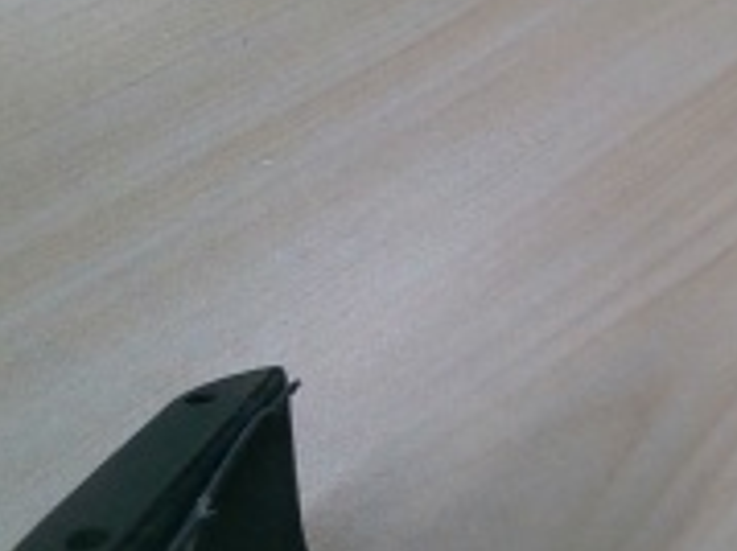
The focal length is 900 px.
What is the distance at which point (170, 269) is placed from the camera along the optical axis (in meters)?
0.141

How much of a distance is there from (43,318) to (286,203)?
39 millimetres

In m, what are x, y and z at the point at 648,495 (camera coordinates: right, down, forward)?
(0.042, 0.033, 0.128)

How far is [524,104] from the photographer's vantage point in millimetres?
161

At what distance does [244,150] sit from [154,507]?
0.090 meters

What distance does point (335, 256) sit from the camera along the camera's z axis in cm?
14.4

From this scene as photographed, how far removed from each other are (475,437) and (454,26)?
79 mm

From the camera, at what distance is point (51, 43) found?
15.9 centimetres

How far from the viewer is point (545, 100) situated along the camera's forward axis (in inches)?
6.39

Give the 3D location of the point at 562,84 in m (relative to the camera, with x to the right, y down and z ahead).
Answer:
(0.036, -0.035, 0.165)

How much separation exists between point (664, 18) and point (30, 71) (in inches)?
4.48

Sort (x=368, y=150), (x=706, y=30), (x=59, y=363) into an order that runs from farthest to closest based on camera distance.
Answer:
(x=706, y=30) → (x=368, y=150) → (x=59, y=363)

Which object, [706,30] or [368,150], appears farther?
[706,30]

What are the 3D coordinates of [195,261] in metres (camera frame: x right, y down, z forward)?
(-0.025, -0.002, 0.142)

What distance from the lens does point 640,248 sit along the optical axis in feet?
0.490

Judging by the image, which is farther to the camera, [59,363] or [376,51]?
[376,51]

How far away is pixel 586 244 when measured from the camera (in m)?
0.149

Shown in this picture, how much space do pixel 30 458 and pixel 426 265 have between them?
0.062 metres

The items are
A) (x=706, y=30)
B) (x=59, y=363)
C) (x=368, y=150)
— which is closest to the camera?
(x=59, y=363)

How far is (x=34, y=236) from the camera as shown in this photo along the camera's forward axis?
0.142m

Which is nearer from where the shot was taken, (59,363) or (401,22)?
(59,363)

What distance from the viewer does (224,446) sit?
0.082 meters

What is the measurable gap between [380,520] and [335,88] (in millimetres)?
75
